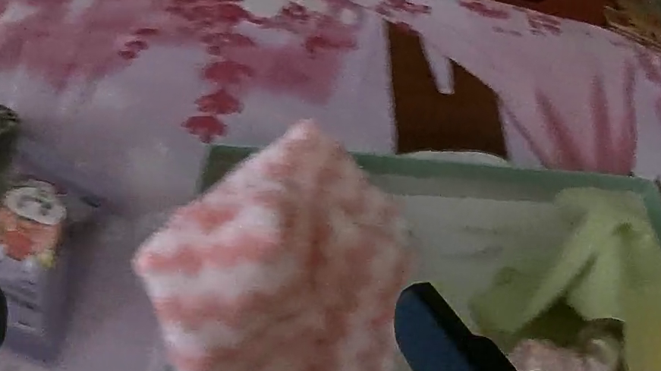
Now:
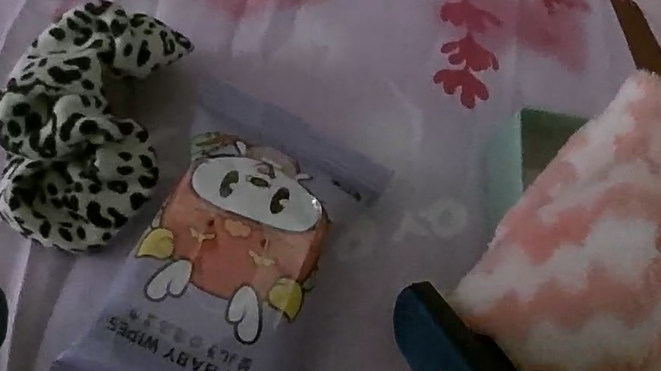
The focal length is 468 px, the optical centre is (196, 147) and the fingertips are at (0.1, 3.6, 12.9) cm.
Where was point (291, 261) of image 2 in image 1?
[49, 241]
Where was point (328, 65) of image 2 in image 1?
[113, 121]
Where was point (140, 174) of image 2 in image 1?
out of view
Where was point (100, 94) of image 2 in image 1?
out of view
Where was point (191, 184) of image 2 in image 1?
[5, 203]
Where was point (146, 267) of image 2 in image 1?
out of view
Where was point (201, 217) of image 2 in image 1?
[9, 219]
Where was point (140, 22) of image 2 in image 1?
out of view
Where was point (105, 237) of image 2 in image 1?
out of view
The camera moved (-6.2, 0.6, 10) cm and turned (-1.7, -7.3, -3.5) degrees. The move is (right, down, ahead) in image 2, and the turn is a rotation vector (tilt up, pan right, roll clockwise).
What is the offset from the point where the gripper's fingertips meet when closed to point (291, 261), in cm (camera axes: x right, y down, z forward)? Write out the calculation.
In image 1: (49, 241)
Lens distortion: too large to triangulate
Estimated depth ≈ 10.1 cm
Right of the camera = (x - centre x) × depth / focal length = (291 - 196) × 10.1 / 468 = 2.1 cm
Down from the camera = (y - centre y) × depth / focal length = (261 - 147) × 10.1 / 468 = 2.5 cm
From the fingertips = (right, down, depth) - fingertips = (2.1, 2.5, 10.1) - (0.1, 3.6, 12.9) = (2.0, -1.1, -2.8) cm
Between the fingers? maybe
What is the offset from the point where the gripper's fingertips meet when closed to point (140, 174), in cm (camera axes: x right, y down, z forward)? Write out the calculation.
In image 1: out of view, so can't triangulate
Estimated depth ≈ 12.8 cm
Right of the camera = (x - centre x) × depth / focal length = (140 - 196) × 12.8 / 468 = -1.5 cm
Down from the camera = (y - centre y) × depth / focal length = (174 - 147) × 12.8 / 468 = 0.7 cm
From the fingertips = (right, down, depth) - fingertips = (-1.5, 0.7, 12.8) - (0.1, 3.6, 12.9) = (-1.6, -2.9, -0.1) cm
Between the fingers? no
